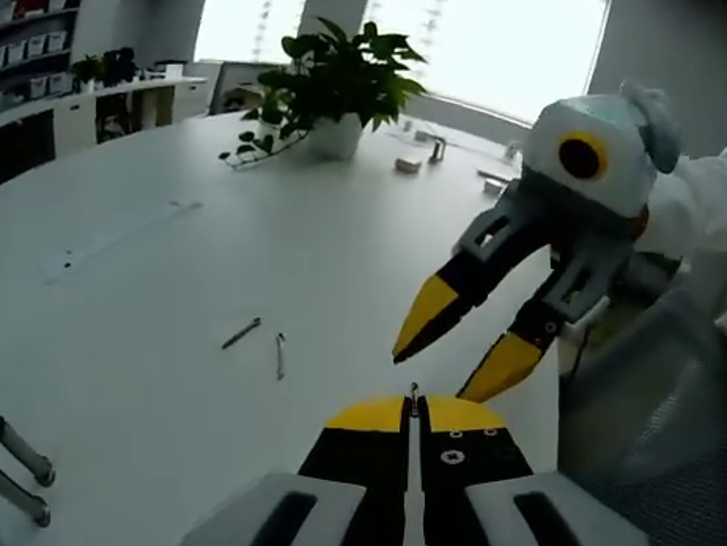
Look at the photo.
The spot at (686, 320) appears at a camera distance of 18.8 cm.
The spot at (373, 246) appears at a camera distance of 48.3 cm.
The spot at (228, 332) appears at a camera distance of 30.4 cm.
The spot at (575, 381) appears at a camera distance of 28.9 cm.
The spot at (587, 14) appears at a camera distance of 136.1 cm.
